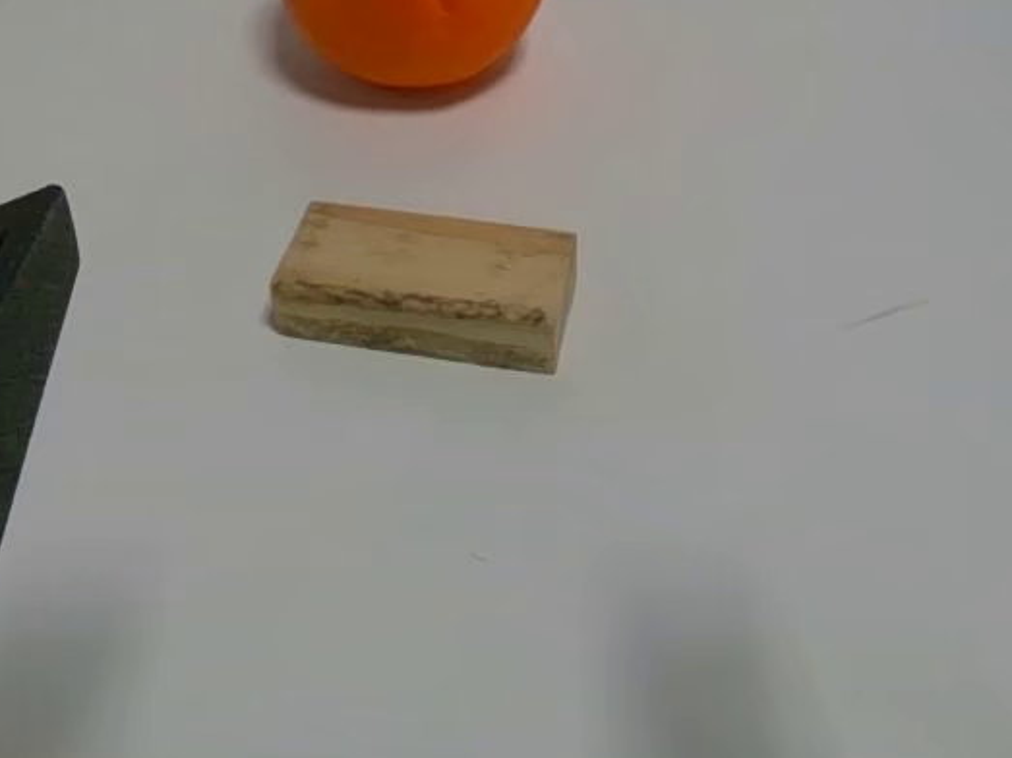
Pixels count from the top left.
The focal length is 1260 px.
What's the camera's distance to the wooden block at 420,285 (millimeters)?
268 millimeters or so.

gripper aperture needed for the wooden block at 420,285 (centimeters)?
About 3.2 centimeters.

